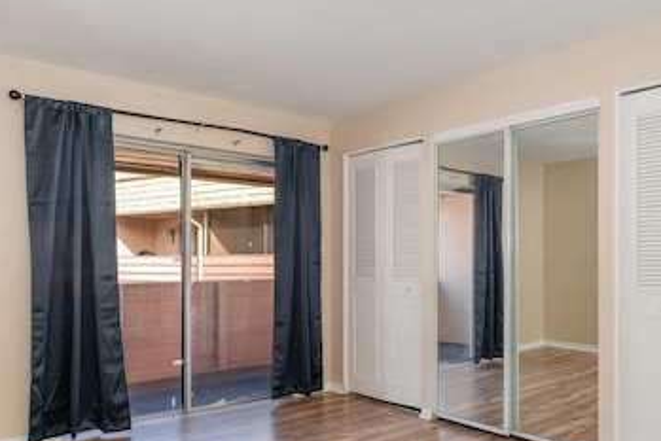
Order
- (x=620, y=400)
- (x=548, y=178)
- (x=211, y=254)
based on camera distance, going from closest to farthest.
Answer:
(x=620, y=400), (x=548, y=178), (x=211, y=254)

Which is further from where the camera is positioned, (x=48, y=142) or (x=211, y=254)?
(x=211, y=254)

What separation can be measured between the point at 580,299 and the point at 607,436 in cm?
82

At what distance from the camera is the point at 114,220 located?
4030mm

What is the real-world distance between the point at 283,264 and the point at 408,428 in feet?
5.73

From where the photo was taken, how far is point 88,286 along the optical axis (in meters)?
3.90

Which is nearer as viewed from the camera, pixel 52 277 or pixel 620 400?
pixel 620 400

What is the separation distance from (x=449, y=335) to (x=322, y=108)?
2.19 meters

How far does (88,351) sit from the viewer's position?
3874mm

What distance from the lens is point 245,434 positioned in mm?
3893

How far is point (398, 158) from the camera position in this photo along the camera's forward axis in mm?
4709

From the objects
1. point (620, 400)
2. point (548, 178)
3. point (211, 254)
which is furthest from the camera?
point (211, 254)

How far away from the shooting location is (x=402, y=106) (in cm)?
467

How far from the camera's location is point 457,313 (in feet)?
13.9

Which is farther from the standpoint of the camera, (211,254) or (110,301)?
(211,254)

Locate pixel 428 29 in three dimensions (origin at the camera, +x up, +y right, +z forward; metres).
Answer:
(1.07, 0.56, 3.26)

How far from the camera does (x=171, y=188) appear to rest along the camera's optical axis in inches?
181

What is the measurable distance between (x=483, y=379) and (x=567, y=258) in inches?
42.5

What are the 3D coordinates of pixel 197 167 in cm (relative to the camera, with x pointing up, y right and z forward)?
(42, -107, 471)

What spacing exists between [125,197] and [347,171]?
1.92 m

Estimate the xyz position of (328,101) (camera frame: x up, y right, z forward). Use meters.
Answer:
(0.96, 0.00, 4.69)

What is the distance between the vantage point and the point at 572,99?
3.42 meters

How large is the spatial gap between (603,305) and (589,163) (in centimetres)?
87
